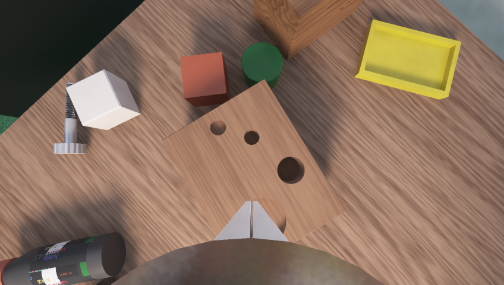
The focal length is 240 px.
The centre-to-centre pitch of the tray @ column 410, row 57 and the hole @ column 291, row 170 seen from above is 0.184 m.
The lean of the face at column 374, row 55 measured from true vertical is 90 degrees.
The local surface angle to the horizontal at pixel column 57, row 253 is 45 degrees.
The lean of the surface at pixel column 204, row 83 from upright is 90 degrees.
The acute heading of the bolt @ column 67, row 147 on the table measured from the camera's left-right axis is 89 degrees.
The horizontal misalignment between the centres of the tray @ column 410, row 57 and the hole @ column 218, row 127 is 0.218 m.
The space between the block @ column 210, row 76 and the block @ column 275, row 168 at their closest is 0.015 m.
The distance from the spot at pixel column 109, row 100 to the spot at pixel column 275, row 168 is 0.177 m.
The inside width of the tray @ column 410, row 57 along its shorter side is 0.053 m.
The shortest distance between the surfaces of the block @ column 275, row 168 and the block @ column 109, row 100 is 0.063 m.
